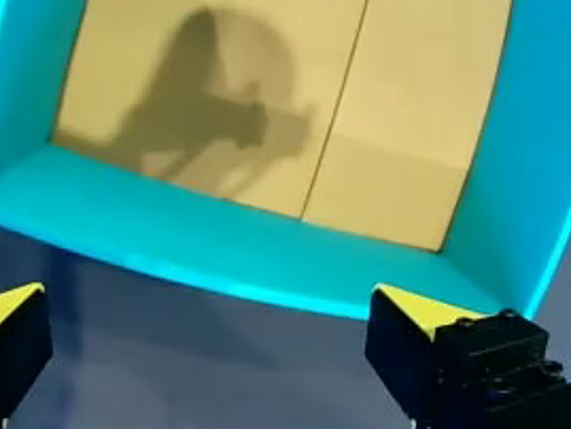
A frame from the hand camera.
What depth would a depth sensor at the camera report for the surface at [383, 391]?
Approx. 471 millimetres.

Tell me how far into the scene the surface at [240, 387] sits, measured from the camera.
Approx. 430 millimetres.

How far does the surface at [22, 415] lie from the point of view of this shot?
Approx. 404 millimetres.

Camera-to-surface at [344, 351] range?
Approx. 438 millimetres.

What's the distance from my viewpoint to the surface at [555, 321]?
Approx. 507 millimetres.

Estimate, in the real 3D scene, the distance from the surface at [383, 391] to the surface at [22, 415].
Approx. 395 millimetres.

